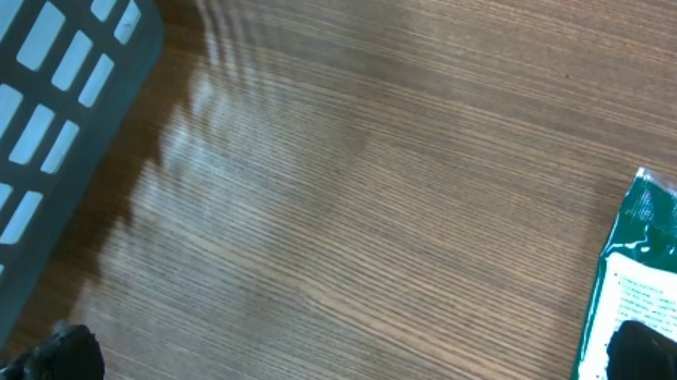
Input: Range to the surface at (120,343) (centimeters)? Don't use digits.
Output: twenty-six centimetres
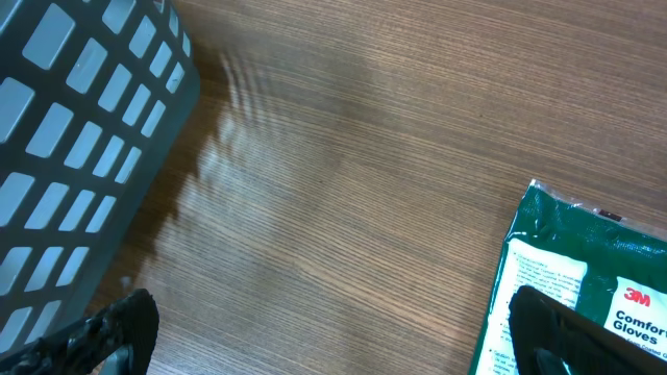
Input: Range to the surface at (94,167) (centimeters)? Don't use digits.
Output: twenty centimetres
